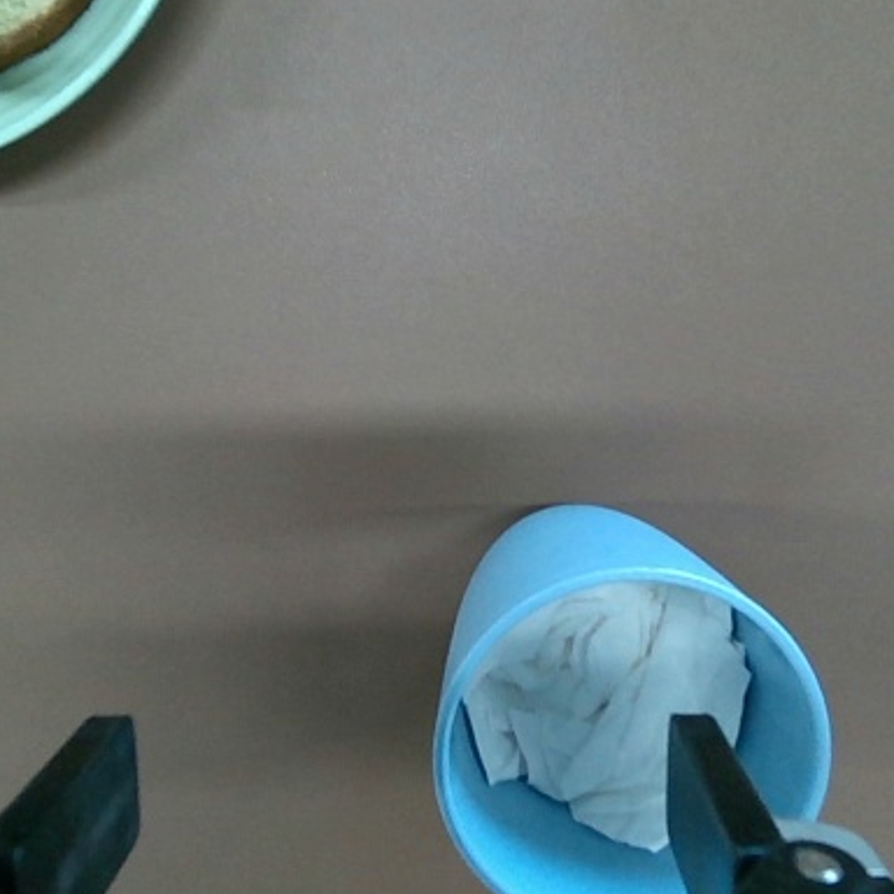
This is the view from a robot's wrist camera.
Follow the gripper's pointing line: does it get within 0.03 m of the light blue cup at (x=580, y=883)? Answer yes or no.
No.
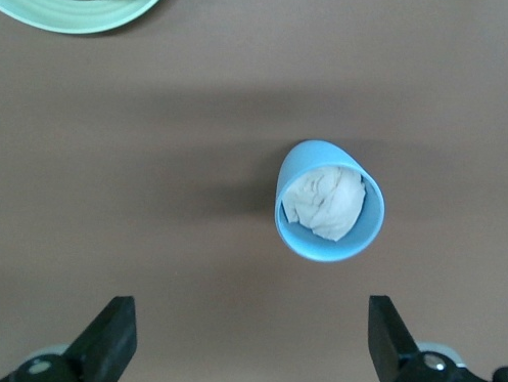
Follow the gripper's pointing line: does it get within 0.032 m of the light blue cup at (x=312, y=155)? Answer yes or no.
No.
